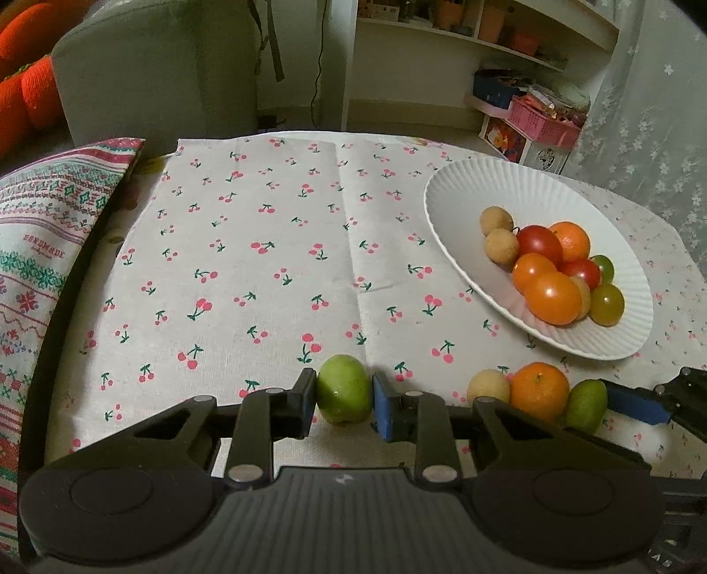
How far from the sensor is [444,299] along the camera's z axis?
21.7 centimetres

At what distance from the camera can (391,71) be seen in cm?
101.3

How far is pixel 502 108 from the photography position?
1.00 metres

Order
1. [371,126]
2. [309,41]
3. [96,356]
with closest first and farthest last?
[96,356] → [309,41] → [371,126]

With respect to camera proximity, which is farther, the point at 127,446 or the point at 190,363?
the point at 190,363

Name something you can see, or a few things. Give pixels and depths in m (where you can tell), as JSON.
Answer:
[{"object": "pink basket", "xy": [546, 119], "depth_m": 0.835}, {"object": "grey sofa", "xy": [155, 75], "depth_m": 0.237}, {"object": "striped pillow", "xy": [40, 230]}, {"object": "round green fruit", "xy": [343, 394], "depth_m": 0.134}]

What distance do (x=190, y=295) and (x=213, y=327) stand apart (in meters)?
0.03

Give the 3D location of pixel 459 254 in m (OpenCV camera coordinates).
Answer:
(0.072, -0.030, 0.193)

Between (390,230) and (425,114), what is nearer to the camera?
(390,230)

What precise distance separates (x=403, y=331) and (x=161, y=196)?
0.25m

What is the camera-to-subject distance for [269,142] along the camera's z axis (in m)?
0.32

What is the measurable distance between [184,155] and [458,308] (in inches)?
12.09

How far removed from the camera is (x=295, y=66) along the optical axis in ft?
2.94

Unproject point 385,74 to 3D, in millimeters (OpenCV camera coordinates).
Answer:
(160, -864, 1023)

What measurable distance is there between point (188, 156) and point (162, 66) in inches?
4.27

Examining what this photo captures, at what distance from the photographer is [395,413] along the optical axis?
10.1 centimetres

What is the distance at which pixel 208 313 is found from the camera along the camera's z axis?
0.644 ft

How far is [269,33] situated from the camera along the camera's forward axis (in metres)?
0.53
